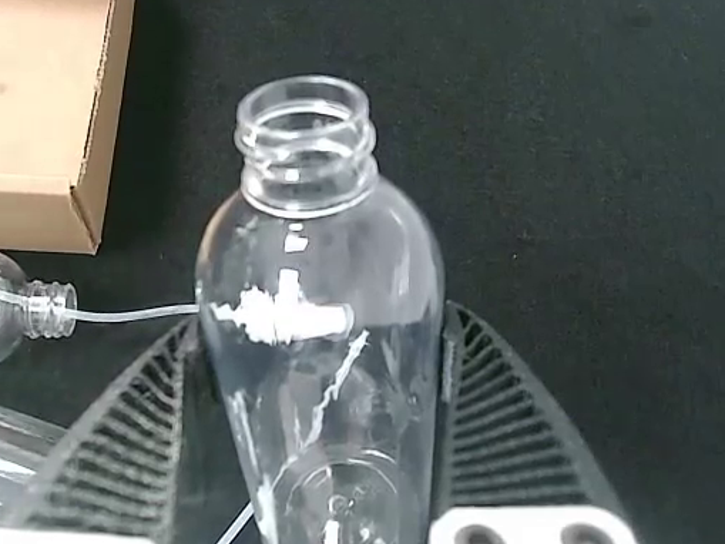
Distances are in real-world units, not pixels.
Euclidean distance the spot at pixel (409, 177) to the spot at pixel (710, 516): 18.0cm
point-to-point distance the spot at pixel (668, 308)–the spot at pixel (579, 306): 4.1cm
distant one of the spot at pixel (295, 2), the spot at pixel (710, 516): the spot at pixel (295, 2)
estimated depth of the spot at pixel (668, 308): 29.2cm
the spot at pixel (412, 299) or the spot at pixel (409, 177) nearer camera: the spot at pixel (412, 299)
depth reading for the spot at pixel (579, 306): 28.5cm
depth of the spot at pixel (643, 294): 29.2cm
